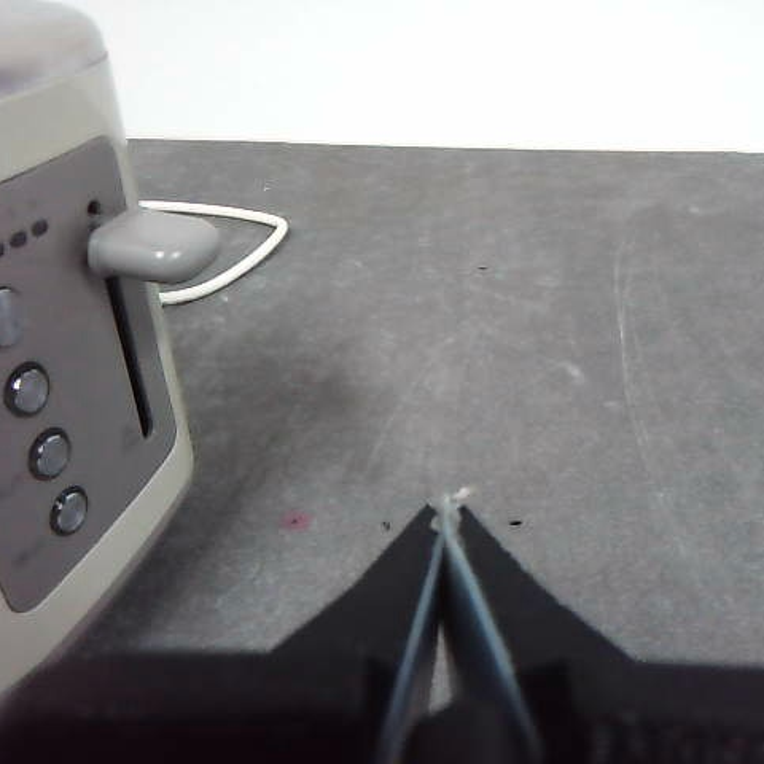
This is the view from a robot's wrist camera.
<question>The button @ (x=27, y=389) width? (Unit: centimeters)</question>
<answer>1.1 centimeters</answer>
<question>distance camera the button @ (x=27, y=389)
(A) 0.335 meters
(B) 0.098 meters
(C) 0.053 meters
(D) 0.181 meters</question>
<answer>(D) 0.181 meters</answer>
